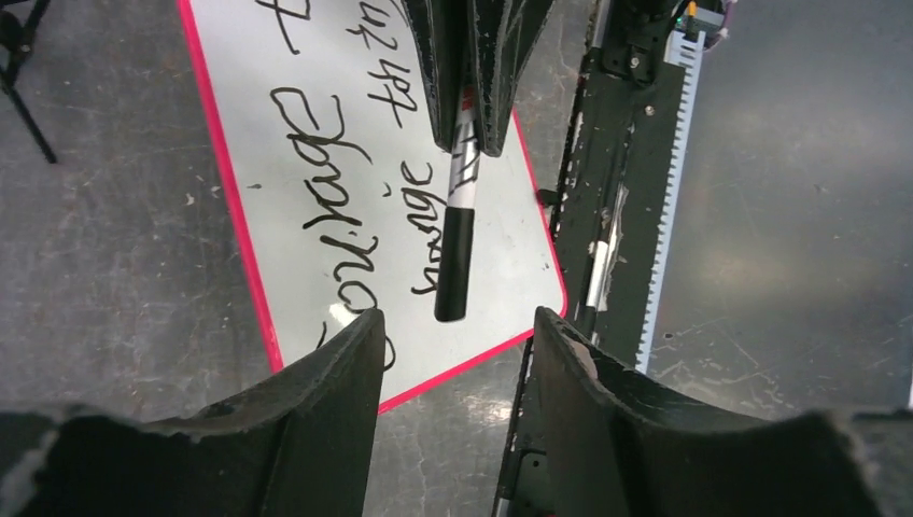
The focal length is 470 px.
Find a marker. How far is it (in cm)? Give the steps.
Pixel: (451, 295)
Edges: (449, 321), (472, 88)
Apparent size = √((472 − 449)² + (321 − 88)²) = 234 px
Physical size ≈ 8.0 cm
Distance from the camera = focal length × physical size ÷ apparent size = 470 × 8.0 ÷ 234 = 16.1 cm
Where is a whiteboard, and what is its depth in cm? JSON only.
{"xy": [334, 164], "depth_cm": 29.2}
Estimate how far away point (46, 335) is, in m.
0.415
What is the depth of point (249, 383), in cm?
43.7
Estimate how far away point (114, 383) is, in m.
0.420
